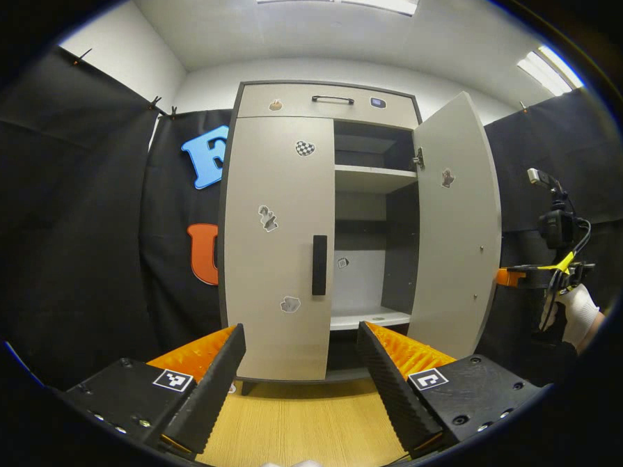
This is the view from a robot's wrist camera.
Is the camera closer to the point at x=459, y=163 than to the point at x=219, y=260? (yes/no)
Yes
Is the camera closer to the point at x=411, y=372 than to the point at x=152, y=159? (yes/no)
Yes
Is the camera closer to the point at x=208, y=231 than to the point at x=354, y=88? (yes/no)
No
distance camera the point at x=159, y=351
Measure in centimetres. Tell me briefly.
73.5 cm.
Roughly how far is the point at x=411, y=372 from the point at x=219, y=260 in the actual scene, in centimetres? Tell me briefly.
Roughly 46.2 cm.
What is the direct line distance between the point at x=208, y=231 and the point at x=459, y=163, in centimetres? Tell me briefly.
Around 89.3 cm.
